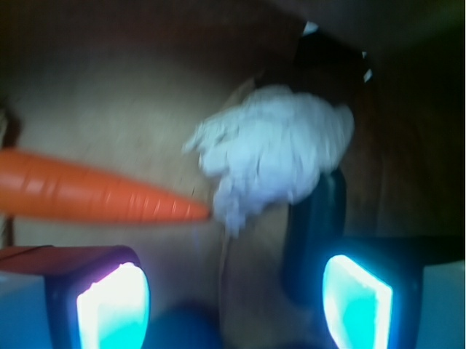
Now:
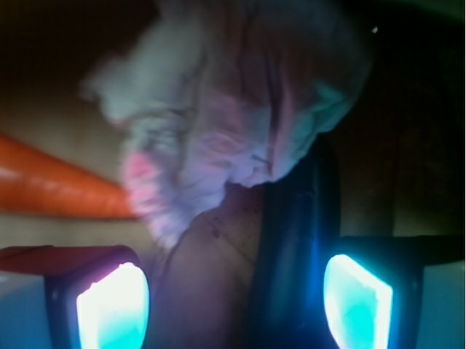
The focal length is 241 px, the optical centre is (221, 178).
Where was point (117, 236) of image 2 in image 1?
[194, 231]
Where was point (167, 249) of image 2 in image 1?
[228, 238]
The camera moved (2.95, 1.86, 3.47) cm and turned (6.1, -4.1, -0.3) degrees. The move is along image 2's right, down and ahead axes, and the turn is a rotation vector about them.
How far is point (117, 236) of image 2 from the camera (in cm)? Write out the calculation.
Match in image 1: (194, 231)
Lens distortion: small
Without the rotation = (194, 231) rotated by (-6.1, 4.1, 0.3) degrees = (210, 258)
Parallax in x = 210 - 117 = 93 px
Pixels from centre = 210 - 221 = -11 px
Depth = (focal length * move right - pixels from centre * move ahead) / parallax = (241 * 2.95 - (-11) * 3.47) / 93 = (710.95 - (-38.17)) / 93 = 749.12 / 93 = 8.1 cm
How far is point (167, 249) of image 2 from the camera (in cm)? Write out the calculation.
Match in image 1: (228, 238)
Lens distortion: small
Without the rotation = (228, 238) rotated by (-6.1, 4.1, 0.3) degrees = (245, 267)
Parallax in x = 245 - 167 = 78 px
Pixels from centre = 245 - 221 = 24 px
Depth = (focal length * move right - pixels from centre * move ahead) / parallax = (241 * 2.95 - 24 * 3.47) / 78 = (710.95 - 83.28) / 78 = 627.67 / 78 = 8.0 cm
